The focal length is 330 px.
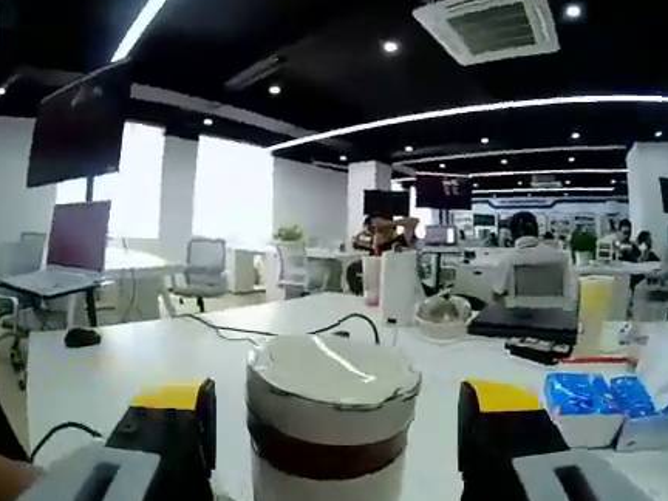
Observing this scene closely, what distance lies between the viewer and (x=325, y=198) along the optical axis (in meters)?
6.656

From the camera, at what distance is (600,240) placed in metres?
2.171

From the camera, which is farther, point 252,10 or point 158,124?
point 158,124

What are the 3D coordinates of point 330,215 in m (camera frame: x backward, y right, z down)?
(-6.697, -0.077, -0.718)

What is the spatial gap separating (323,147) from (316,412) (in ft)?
21.182

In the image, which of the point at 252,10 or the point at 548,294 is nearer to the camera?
the point at 548,294

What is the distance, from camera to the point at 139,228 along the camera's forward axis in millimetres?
4110

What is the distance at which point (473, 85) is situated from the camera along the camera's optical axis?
132.62 inches

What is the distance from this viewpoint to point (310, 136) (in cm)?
537.8

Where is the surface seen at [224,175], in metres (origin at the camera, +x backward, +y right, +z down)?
(-5.349, -1.897, -1.295)

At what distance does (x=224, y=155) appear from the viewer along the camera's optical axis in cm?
533.8

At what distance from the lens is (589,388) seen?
321 mm

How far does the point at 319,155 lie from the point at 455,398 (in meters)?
6.280

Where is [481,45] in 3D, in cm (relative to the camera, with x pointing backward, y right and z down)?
(-213.3, 124.7, -170.5)

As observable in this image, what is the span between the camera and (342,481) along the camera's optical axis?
0.259ft

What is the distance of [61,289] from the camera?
64.3cm

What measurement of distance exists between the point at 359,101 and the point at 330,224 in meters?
2.961

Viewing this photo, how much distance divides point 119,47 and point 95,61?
3.265 feet

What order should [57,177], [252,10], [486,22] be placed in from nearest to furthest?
[57,177], [486,22], [252,10]

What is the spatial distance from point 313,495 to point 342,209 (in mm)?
6858

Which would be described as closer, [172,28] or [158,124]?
[172,28]

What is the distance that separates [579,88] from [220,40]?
164.10 inches

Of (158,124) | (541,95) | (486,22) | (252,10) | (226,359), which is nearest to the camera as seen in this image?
(226,359)
